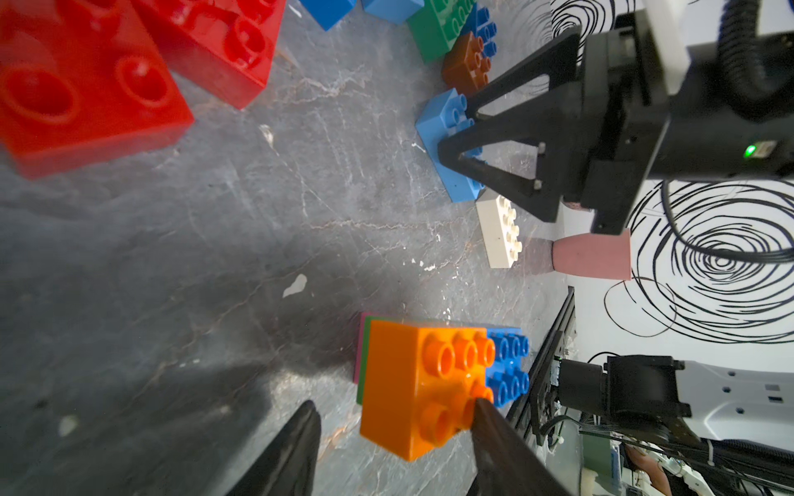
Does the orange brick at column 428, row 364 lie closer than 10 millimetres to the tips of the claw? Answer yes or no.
no
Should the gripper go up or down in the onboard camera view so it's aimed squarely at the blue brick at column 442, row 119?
up
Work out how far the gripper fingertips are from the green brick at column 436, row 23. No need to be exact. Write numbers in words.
one hundred ninety-six millimetres
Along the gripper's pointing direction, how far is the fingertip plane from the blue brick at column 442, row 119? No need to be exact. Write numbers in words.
one hundred twenty-one millimetres
